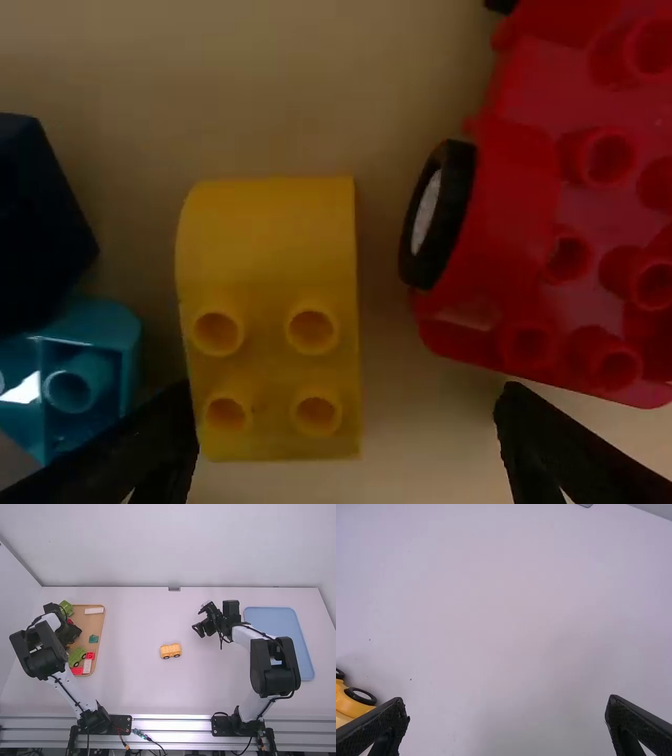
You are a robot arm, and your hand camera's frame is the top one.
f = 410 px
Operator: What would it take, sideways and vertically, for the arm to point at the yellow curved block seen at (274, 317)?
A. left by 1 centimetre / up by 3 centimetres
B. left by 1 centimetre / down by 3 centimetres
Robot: A. left by 1 centimetre / up by 3 centimetres
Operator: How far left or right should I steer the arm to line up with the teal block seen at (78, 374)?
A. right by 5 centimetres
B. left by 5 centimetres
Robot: B. left by 5 centimetres
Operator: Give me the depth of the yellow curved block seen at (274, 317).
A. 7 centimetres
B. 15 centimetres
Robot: A. 7 centimetres
